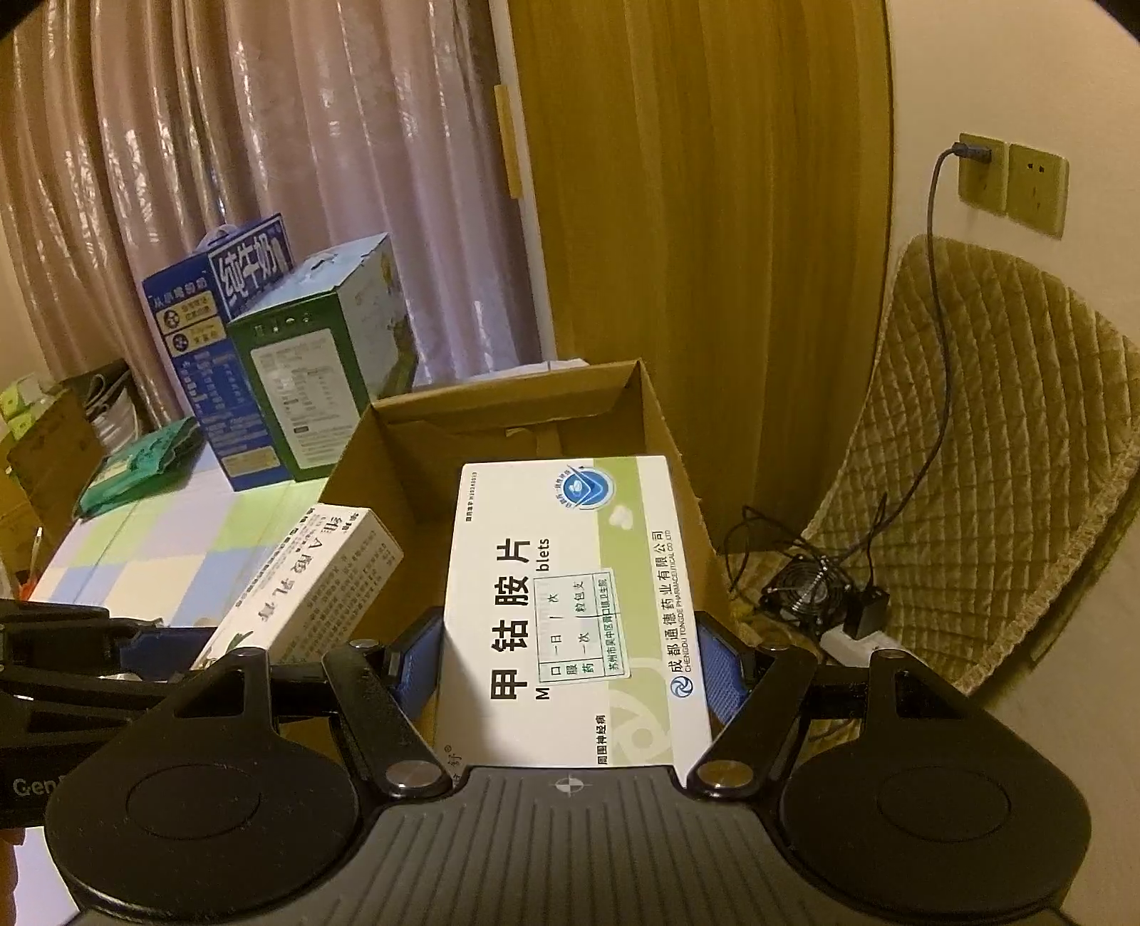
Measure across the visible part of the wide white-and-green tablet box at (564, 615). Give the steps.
True span ~ 6.3 cm
Opposite edges: (445, 613), (694, 619)
Span in the image = sqrt((694 - 445)**2 + (619 - 613)**2) = 249 px
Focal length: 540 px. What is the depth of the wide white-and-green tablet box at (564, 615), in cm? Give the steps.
Depth = focal length * true span / span in the image = 540 * 6.3 / 249 = 13.7 cm
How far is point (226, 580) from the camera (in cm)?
44.3
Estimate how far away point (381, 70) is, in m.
0.99
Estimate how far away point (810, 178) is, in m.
0.56
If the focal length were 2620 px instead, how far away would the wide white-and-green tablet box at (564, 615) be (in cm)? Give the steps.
Depth = focal length * true span / span in the image = 2620 * 6.3 / 249 = 66.3 cm
